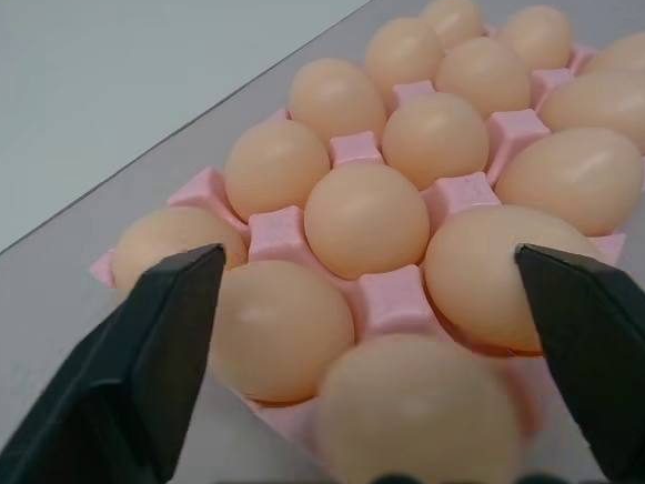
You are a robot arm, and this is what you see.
- Which one is closer to the lens, the spot at pixel <399, 152> or the spot at pixel <451, 355>, in this image?
= spot at pixel <451, 355>
- Work out which of the spot at pixel <131, 336> and the spot at pixel <471, 214> is closer to the camera.
= spot at pixel <131, 336>
- Am I right that the spot at pixel <636, 289> is closer to the camera than the spot at pixel <431, 320>, or not? True or false?
= True.
- Is the spot at pixel <268, 405> in excess of 5cm from the lens? True or false?
= True.
- Length of the straight line joining the spot at pixel <268, 405> and the spot at pixel <131, 336>? Measure in centimetres. Leave out the unit.
= 5.5
